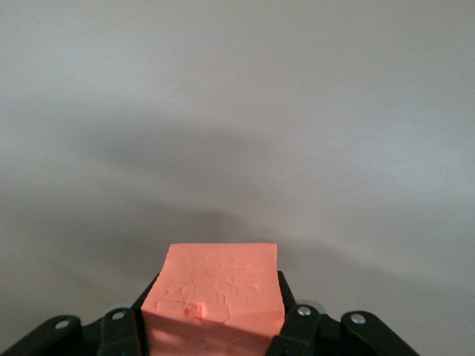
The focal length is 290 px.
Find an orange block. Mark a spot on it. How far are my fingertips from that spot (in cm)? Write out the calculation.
Where the fingertips would meet: pixel (220, 283), depth: about 16.4 cm
Orange block: pixel (213, 303), depth: about 12.3 cm
Forward = object depth - fingertip depth = 12.3 - 16.4 = -4.1 cm
Right of the fingertips: about 0.0 cm
Down from the fingertips: about -0.6 cm
Distance = sqrt(forward^2 + right^2 + down^2) = sqrt((-4.1)^2 + 0.0^2 + (-0.6)^2) = 4.1 cm
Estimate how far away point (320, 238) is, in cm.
22.8
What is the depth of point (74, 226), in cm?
25.4
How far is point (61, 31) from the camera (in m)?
0.235
